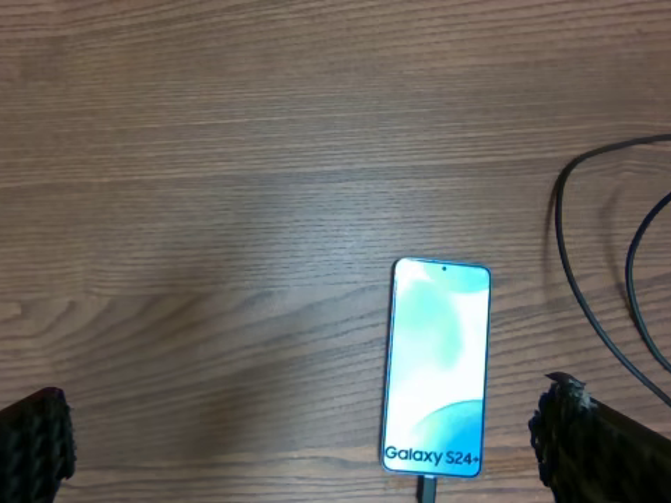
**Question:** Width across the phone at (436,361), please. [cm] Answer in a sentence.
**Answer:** The real width of the phone at (436,361) is roughly 7 cm.

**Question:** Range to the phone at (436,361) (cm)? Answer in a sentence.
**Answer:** The distance between the lens and the phone at (436,361) is 34 cm.

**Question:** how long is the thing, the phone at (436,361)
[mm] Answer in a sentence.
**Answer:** The longest side of the phone at (436,361) is approximately 158 mm.

